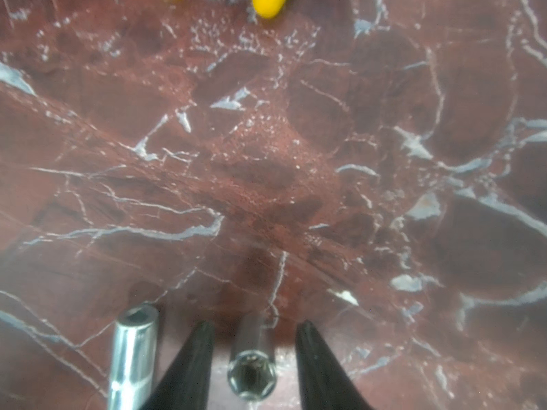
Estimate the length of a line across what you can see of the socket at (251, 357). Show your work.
Physical size ≈ 1.6 cm
Edge pixels: (230, 359), (274, 355)
Size in the image = sqrt((274 - 230)^2 + (359 - 355)^2) = 44 px
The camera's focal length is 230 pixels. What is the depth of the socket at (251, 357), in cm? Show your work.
Depth = focal length * physical size / size in the image = 230 * 1.6 / 44 = 8.4 cm
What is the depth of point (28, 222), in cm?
10.7
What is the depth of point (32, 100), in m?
0.103
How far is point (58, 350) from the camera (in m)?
0.111
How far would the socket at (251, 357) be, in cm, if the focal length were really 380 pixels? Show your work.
Depth = focal length * physical size / size in the image = 380 * 1.6 / 44 = 13.8 cm
